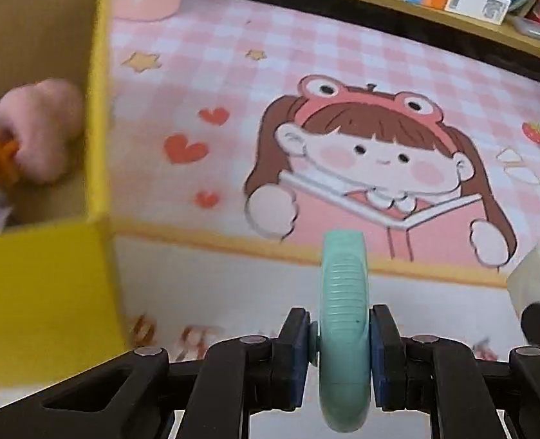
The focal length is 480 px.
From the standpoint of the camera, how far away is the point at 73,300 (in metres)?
0.166

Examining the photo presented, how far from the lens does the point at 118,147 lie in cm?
33.5

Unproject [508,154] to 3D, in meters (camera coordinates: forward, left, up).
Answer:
(0.415, -0.226, 0.062)

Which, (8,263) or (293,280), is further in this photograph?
(293,280)

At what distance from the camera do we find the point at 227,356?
0.096 metres

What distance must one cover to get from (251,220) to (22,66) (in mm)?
198

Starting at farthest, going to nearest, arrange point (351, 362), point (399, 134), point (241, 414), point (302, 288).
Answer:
point (399, 134) > point (302, 288) > point (351, 362) > point (241, 414)

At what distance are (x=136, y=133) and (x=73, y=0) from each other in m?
0.112

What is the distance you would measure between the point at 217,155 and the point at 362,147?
0.391 ft

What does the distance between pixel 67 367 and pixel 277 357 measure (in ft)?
0.479

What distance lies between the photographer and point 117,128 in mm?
347

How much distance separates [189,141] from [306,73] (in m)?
0.156

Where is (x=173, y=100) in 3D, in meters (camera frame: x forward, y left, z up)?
(0.382, 0.081, 0.096)

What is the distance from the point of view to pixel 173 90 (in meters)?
0.390

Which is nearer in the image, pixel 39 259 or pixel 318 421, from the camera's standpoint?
pixel 39 259

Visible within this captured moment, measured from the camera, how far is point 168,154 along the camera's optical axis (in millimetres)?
339

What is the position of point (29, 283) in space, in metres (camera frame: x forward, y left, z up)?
(0.152, 0.084, -0.022)

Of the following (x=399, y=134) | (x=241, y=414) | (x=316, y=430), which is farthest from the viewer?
(x=399, y=134)

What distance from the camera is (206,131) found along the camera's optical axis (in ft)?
1.190

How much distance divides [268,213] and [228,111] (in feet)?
0.363

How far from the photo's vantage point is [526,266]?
202 mm

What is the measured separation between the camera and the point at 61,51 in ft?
0.976

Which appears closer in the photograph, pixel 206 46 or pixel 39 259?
pixel 39 259
